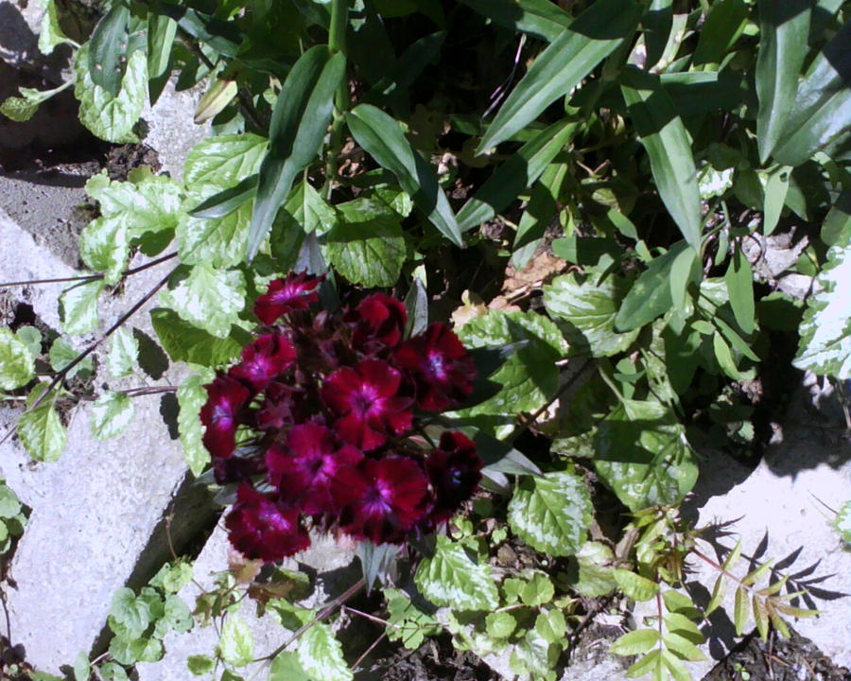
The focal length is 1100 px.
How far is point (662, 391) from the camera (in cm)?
38.7
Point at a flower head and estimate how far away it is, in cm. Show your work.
Pixel: (381, 498)
Edges: (340, 512), (427, 482)
Span in pixels = sqrt((427 - 340)**2 + (512 - 482)**2) = 92 px
Physical span ~ 2.4 cm
Depth = focal length * physical span / span in pixels = 1100 * 2.4 / 92 = 28.7 cm
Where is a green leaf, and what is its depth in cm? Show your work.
Pixel: (295, 132)
Edges: (248, 257), (327, 47)
Span in pixels = sqrt((327 - 248)**2 + (257 - 47)**2) = 224 px
Physical span ~ 6.4 cm
Depth = focal length * physical span / span in pixels = 1100 * 6.4 / 224 = 31.4 cm
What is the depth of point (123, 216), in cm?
38.1
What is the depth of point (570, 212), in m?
0.40
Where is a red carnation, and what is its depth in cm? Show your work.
Pixel: (367, 403)
Edges: (345, 367), (387, 438)
Span in pixels = sqrt((387 - 345)**2 + (438 - 367)**2) = 82 px
Physical span ~ 2.2 cm
Depth = focal length * physical span / span in pixels = 1100 * 2.2 / 82 = 29.5 cm
